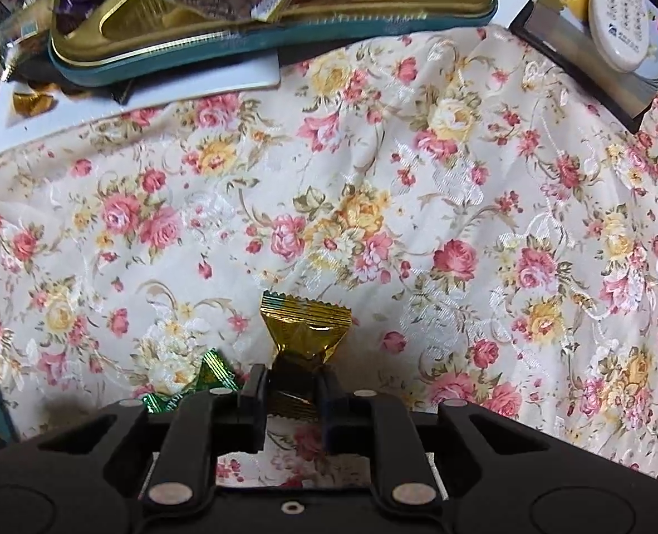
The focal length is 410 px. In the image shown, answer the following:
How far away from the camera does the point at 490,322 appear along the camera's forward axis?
222 millimetres

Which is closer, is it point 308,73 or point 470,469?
point 470,469

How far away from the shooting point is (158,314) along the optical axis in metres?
0.22

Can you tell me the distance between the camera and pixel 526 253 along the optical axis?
0.23 meters

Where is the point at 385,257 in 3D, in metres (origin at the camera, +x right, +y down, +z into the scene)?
(0.031, -0.005, 0.223)

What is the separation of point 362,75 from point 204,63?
0.10 metres

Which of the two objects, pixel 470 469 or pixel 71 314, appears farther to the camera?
pixel 71 314

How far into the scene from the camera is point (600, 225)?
23.2 centimetres

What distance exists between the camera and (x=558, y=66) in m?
0.25

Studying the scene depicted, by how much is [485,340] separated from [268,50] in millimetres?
213

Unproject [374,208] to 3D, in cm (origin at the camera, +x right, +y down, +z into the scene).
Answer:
(2.6, -3.3, 23.1)

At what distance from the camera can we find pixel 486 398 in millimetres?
215

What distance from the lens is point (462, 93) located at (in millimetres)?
233

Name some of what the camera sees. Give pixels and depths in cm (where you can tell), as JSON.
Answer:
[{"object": "gold-wrapped candy", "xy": [304, 328], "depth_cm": 13.8}, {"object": "remote", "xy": [618, 3]}]

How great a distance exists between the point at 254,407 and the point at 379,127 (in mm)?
177

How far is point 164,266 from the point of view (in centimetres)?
22.5

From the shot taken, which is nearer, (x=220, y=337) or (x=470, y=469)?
(x=470, y=469)

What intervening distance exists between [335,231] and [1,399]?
25.6 centimetres
